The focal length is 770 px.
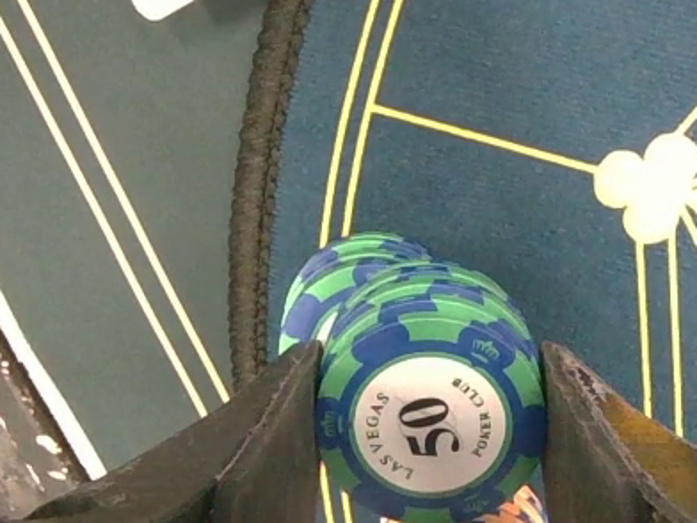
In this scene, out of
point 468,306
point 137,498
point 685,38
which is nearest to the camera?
point 137,498

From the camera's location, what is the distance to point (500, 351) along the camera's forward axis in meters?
0.13

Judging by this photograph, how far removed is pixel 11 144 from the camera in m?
0.19

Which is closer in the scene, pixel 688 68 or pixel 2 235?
pixel 688 68

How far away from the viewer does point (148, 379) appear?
200mm

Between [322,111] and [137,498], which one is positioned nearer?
[137,498]

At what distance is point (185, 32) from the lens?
17.3 centimetres

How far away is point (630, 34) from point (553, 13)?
16 mm

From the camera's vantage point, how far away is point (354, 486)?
132 mm

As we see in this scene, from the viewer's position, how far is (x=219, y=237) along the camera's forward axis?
0.18 meters

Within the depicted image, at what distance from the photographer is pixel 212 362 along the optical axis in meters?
0.20

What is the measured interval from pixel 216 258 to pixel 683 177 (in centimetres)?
10.8

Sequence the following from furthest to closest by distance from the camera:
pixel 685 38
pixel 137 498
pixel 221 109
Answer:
pixel 221 109, pixel 685 38, pixel 137 498

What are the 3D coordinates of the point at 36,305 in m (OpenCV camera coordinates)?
(-0.076, 0.011, 0.199)

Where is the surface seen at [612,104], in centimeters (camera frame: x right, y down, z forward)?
(5.6, -3.3, 15.9)

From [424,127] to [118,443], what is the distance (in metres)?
0.11

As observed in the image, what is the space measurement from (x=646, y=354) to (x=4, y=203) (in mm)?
155

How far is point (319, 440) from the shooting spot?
0.13 m

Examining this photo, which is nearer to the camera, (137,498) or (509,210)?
(137,498)

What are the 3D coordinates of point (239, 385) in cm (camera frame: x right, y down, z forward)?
(-2.6, 3.0, 19.4)

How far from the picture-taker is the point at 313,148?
0.17m

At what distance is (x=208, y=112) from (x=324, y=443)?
83mm

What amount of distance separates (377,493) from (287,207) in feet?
0.23
